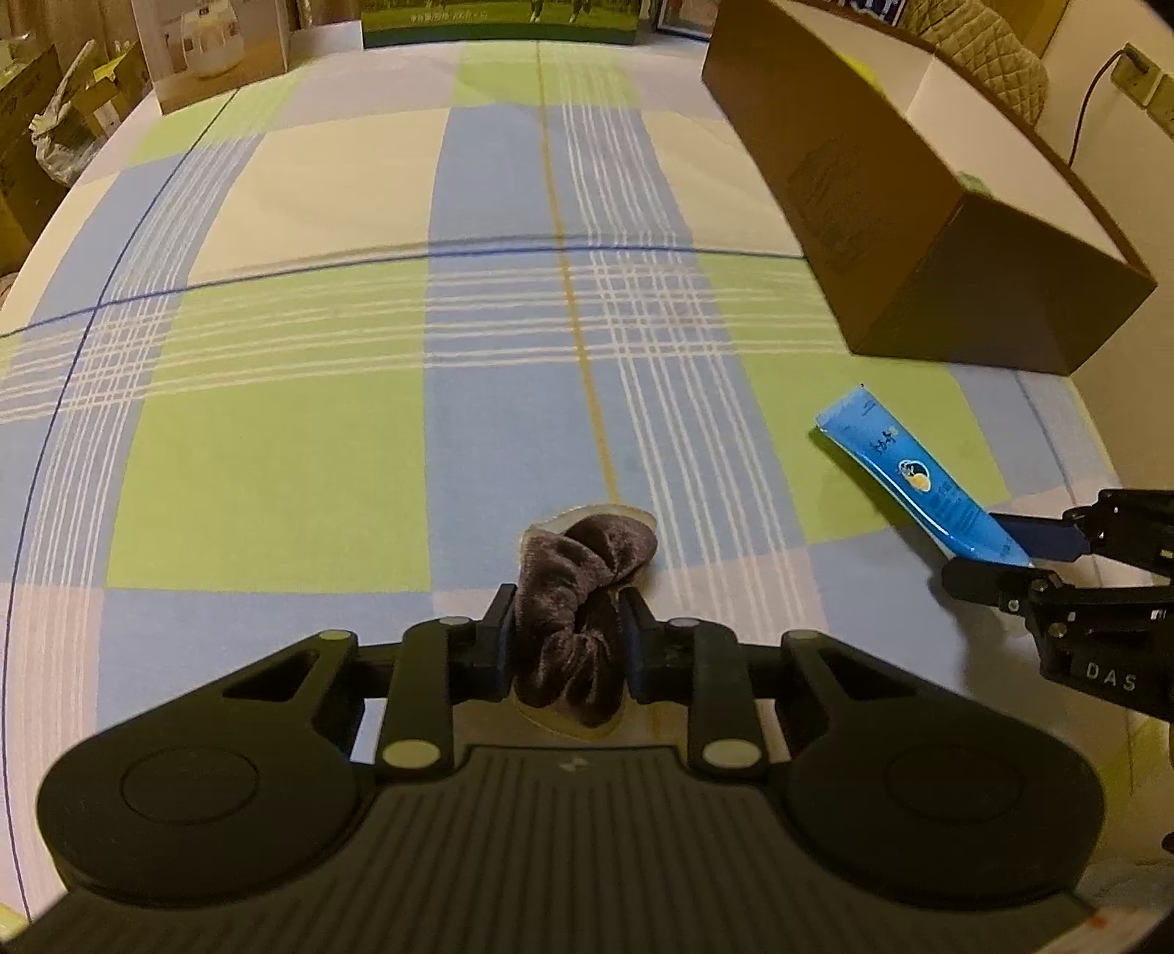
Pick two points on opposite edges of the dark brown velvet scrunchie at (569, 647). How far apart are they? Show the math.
Real size: about 5.0 cm
Opposite edges: (555, 701), (597, 515)
Apparent size = sqrt((597 - 555)^2 + (701 - 515)^2) = 191 px
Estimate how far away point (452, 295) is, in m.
0.25
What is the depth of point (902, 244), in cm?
20.9
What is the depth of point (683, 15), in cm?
44.3
